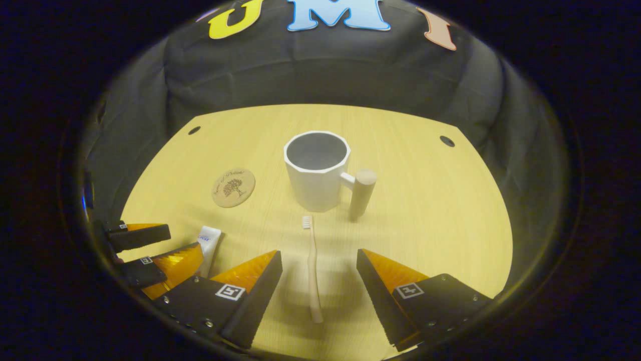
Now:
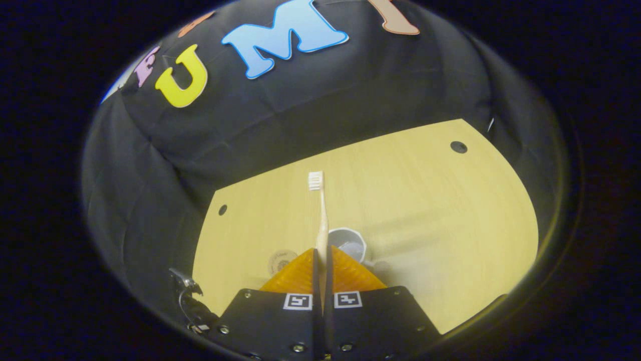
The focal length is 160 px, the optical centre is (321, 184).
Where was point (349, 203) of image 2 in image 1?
hidden
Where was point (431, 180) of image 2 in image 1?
[414, 152]
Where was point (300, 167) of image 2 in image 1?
[289, 110]
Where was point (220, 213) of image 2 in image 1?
[190, 133]
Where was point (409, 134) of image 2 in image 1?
[404, 118]
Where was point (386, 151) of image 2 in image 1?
[378, 120]
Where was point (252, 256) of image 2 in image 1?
[202, 175]
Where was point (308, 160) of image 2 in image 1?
[300, 108]
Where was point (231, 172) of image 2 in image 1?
[219, 105]
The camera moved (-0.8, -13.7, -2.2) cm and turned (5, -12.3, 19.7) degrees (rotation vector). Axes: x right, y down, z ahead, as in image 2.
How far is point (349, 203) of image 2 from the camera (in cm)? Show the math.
In image 1: hidden, so can't triangulate
Depth by eye ≈ 38.3 cm
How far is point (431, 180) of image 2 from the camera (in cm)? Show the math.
In image 1: (414, 152)
Lens distortion: too large to triangulate
Depth by eye ≈ 32.3 cm
